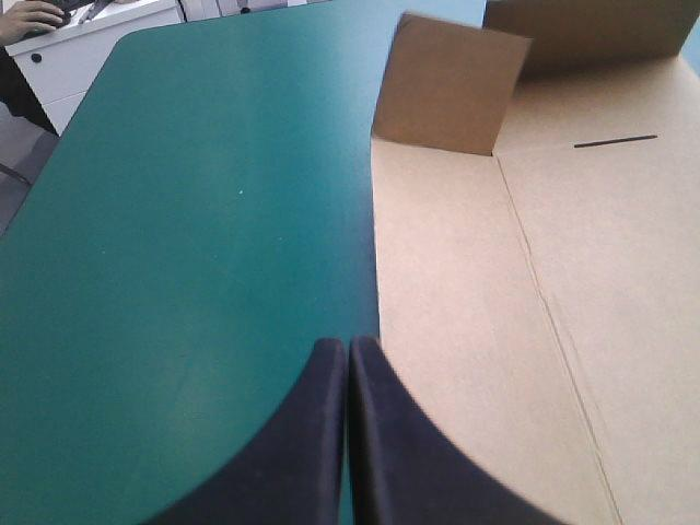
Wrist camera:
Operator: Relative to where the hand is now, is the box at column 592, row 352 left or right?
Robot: right
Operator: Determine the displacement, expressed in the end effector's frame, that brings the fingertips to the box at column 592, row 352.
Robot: 13.0 cm right; 8.8 cm down; 14.6 cm forward
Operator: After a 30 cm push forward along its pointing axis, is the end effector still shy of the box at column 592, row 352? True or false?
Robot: false
